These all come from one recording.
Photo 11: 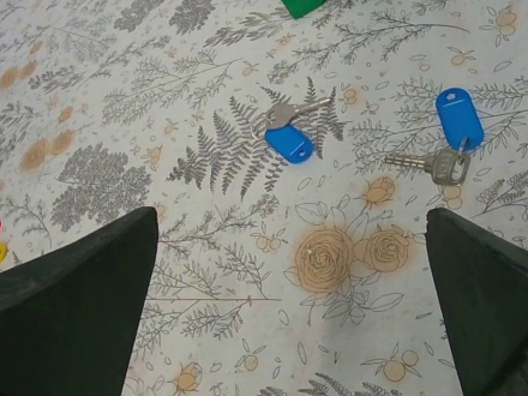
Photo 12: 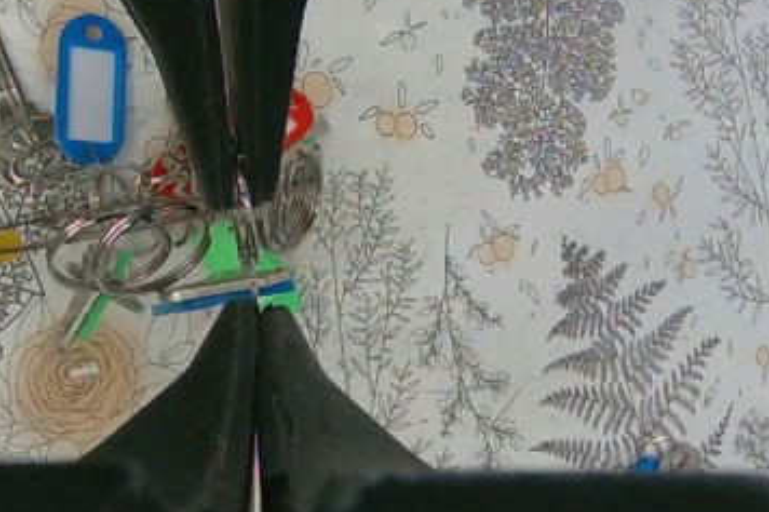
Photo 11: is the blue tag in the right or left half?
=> right
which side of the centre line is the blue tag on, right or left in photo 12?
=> left
